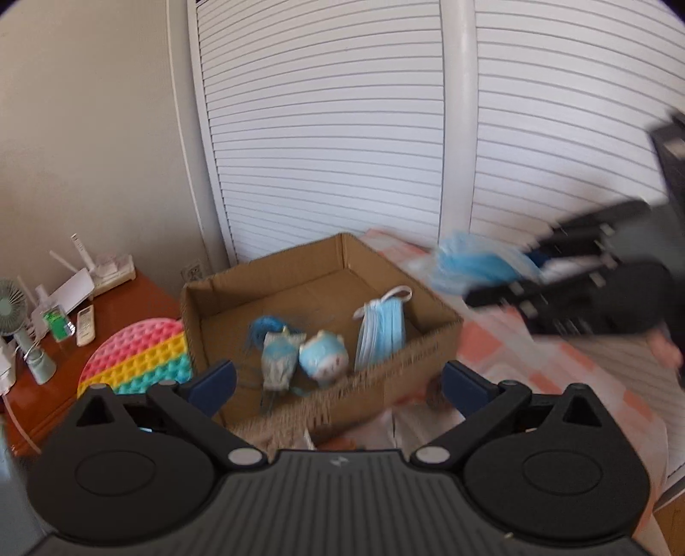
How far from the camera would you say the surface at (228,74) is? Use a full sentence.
In camera coordinates, the surface at (228,74) has a depth of 64.9 cm.
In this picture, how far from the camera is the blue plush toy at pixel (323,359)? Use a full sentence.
The range from the camera to the blue plush toy at pixel (323,359) is 30.0 cm.
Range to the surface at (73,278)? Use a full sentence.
The surface at (73,278) is at a depth of 60.0 cm.
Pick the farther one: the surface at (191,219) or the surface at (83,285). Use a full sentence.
Comparing the surface at (83,285) and the surface at (191,219), the more distant object is the surface at (191,219).
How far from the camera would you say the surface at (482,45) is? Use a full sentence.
The surface at (482,45) appears at a camera distance of 31.3 cm.
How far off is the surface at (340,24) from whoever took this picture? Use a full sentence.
From the lens, the surface at (340,24) is about 43.2 cm away.
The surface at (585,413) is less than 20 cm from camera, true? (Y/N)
Y
